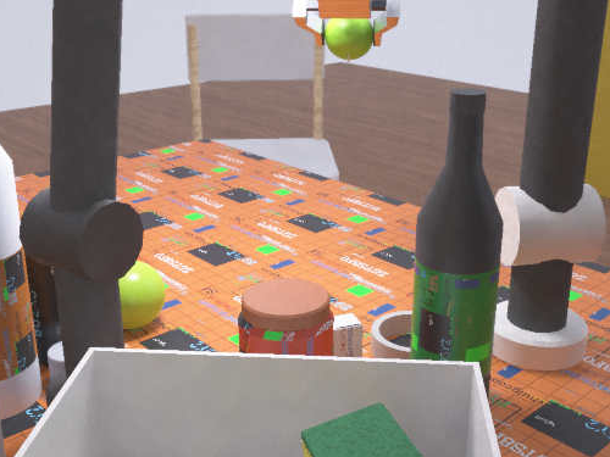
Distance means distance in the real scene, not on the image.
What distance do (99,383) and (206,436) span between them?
95 mm

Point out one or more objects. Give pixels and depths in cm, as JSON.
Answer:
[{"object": "bottle", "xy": [458, 249], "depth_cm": 65.7}]

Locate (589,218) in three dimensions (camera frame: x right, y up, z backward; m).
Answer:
(0.280, 0.010, -0.759)

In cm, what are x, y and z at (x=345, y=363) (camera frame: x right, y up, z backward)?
(3.1, -10.3, -59.4)

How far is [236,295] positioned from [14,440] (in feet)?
1.110

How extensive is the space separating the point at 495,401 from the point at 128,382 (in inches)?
13.88

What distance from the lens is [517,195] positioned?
0.767 m

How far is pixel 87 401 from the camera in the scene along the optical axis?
0.598 m

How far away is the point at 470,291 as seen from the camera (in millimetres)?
671

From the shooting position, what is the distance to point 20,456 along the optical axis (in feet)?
1.602

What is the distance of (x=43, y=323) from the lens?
791mm

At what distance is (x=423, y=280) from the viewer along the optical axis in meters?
0.687

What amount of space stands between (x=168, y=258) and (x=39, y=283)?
315 millimetres

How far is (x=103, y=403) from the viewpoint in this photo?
62.6 centimetres

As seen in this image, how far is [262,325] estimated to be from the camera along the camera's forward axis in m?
0.622
